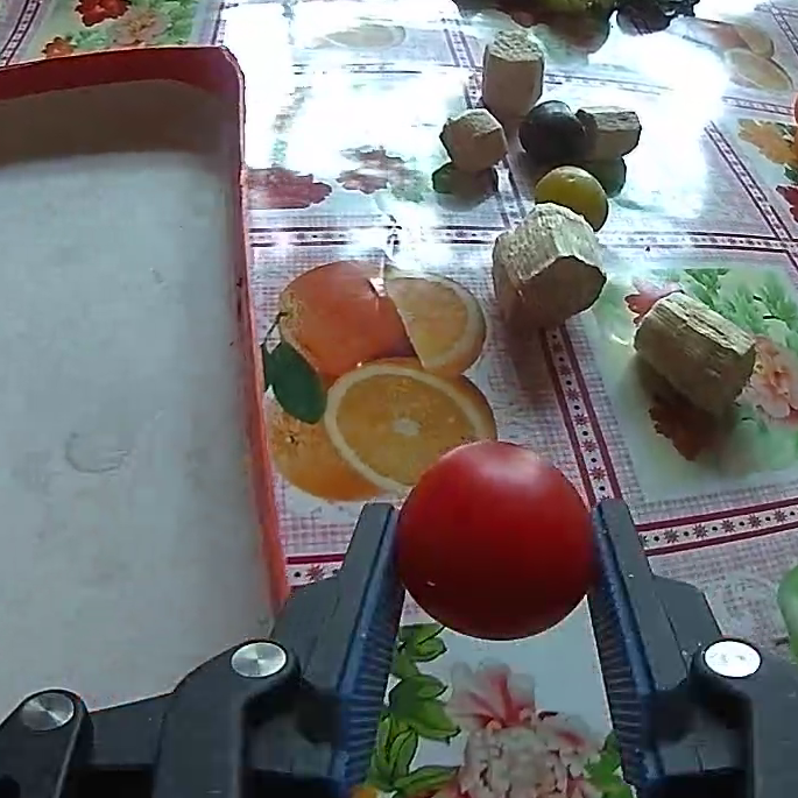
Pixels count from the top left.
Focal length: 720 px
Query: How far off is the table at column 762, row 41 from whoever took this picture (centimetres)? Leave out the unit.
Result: 43.8
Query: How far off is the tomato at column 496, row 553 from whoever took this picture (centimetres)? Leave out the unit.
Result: 10.2
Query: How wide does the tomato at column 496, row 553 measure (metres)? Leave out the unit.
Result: 0.032
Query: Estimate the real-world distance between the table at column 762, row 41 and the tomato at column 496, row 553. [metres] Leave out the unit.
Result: 0.450
